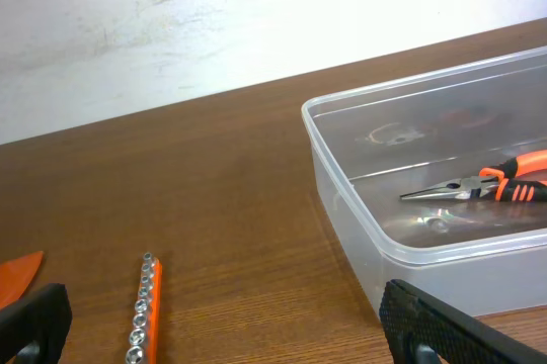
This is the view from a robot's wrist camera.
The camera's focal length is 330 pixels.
Input: If this photo were flipped left to right, which half would the part of the container at (x=407, y=132) appear in, left or right?
A: right
B: left
Output: B
Input: With pixel x increasing to the right, is the image centre's x minus the container at (x=407, y=132)'s x-coordinate positive or negative?
A: positive
B: negative
Output: B
